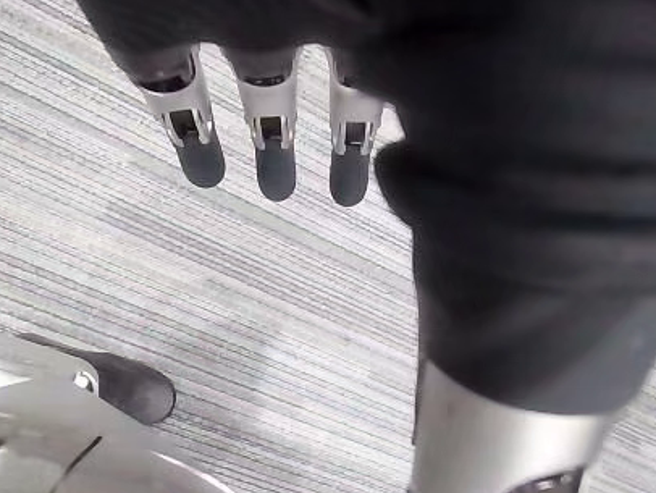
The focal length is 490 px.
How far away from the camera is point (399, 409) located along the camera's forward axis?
64.3cm

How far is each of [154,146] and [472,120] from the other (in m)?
0.588

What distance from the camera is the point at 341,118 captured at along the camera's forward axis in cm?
15.1

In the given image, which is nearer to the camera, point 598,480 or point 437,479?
point 437,479

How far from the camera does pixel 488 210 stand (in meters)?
0.063

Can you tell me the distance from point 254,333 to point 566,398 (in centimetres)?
55.3

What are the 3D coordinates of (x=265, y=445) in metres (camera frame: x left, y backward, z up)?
(0.076, -0.581, -0.244)

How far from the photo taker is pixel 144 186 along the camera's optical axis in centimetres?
59.2

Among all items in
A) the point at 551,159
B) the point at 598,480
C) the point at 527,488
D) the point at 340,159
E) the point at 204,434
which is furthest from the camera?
the point at 598,480

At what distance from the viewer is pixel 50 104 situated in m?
0.567

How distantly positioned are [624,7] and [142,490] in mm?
115

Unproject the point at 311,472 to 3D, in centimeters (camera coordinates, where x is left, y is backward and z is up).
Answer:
(2.1, -59.3, -28.5)

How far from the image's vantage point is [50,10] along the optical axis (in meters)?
0.584

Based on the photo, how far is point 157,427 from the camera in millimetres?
547

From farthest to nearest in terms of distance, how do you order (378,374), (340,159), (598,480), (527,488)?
1. (598,480)
2. (378,374)
3. (340,159)
4. (527,488)

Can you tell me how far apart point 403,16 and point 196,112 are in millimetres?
94

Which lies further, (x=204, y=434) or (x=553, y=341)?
(x=204, y=434)

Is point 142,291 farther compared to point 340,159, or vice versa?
point 142,291

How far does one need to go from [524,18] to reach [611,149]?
17mm

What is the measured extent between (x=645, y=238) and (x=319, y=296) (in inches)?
22.89

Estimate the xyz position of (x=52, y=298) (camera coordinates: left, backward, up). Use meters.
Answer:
(0.294, -0.529, -0.056)

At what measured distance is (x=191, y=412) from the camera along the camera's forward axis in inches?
22.17

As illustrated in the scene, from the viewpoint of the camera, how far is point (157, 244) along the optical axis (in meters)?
0.586
